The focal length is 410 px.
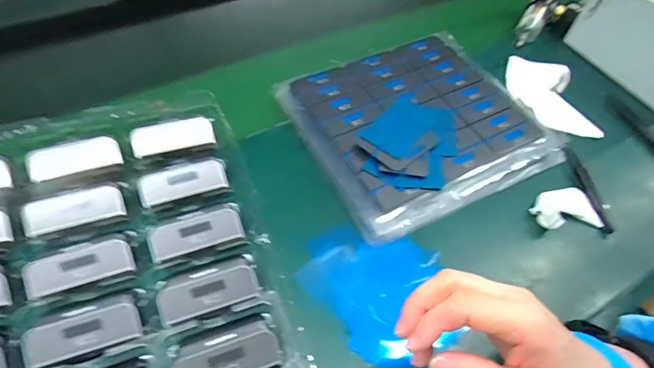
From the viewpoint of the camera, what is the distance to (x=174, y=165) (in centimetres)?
40.0

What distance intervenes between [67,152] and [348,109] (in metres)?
0.285

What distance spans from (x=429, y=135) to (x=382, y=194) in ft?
0.306

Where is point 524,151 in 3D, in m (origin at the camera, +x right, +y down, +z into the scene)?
(0.219, -0.035, 0.445)

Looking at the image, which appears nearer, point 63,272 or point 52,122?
point 63,272

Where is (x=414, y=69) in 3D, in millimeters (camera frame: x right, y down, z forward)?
(110, -141, 510)

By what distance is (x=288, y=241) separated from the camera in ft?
1.271

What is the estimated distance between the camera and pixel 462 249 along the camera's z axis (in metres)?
0.384

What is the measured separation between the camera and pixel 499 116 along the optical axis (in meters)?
0.468

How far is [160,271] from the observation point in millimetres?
349

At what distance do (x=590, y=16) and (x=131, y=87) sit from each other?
112.8 centimetres

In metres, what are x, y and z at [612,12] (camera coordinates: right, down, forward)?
(0.371, -0.222, 0.525)

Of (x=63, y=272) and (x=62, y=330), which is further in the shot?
(x=63, y=272)

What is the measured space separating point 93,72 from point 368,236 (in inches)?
42.45

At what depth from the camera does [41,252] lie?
1.188ft

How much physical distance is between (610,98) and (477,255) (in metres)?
0.318

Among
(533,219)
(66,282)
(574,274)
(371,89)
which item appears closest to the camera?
(66,282)

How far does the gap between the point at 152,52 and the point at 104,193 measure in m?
0.948

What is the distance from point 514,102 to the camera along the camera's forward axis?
1.625 ft

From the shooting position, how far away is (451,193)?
1.348ft

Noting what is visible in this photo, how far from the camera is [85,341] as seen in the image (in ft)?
1.016

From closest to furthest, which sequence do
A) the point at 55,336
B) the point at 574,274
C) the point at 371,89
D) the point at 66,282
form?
1. the point at 55,336
2. the point at 66,282
3. the point at 574,274
4. the point at 371,89

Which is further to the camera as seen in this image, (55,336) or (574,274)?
(574,274)
